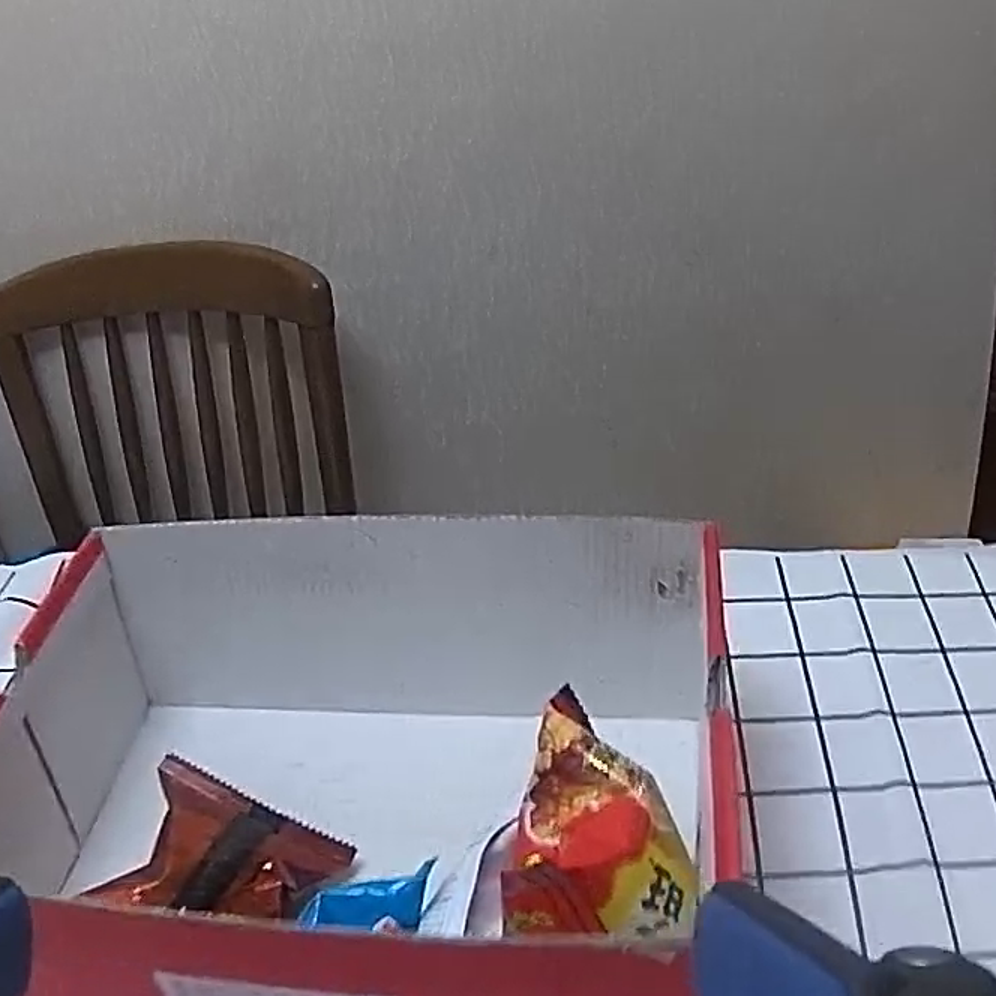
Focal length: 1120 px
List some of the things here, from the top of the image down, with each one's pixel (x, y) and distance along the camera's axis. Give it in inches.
1. red yellow snack bag: [599, 849]; 13.0 in
2. red yellow snack bag: [218, 849]; 16.0 in
3. blue snack bag: [396, 903]; 15.0 in

